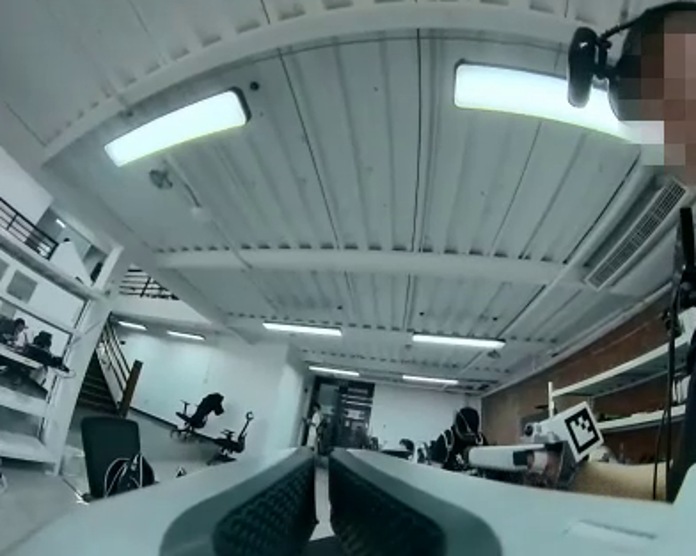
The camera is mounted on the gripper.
<question>I want the one farther from the camera, the point at [423, 308] or the point at [514, 295].</question>
<answer>the point at [423, 308]</answer>
<question>Let me check the distance from the point at [100, 155] to the point at [272, 221].</question>
<answer>1.84 m</answer>
<question>Could you estimate how far the point at [268, 247] is from the camera?</question>
<answer>2.94 m</answer>
<question>Which one is closer to the lens, the point at [544, 224] or the point at [272, 221], in this image?</question>
<answer>the point at [544, 224]</answer>
<question>Find the distance between the point at [100, 155] and the camera.</question>
<answer>1.86 m</answer>
